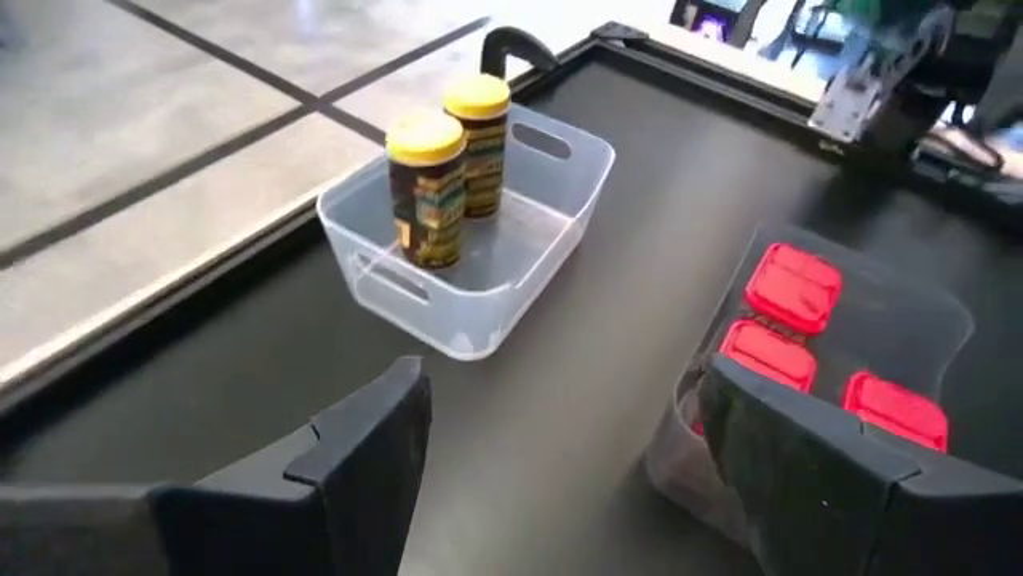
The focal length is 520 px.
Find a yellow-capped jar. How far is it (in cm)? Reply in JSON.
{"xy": [477, 96], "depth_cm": 37.3}
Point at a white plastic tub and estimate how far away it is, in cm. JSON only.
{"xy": [456, 306], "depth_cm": 30.4}
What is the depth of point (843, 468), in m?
0.065
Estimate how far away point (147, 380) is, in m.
0.322
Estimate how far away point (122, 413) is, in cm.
30.5
